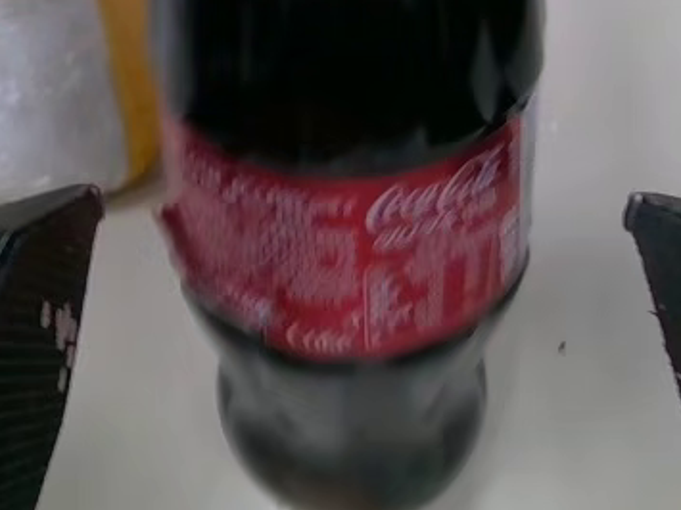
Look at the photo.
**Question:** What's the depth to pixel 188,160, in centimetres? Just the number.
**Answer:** 9.6

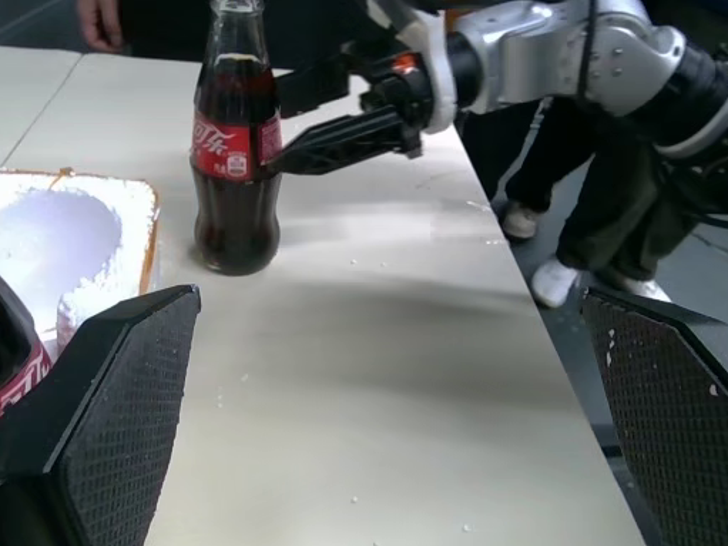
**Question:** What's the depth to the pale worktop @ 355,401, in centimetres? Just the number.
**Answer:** 30.8

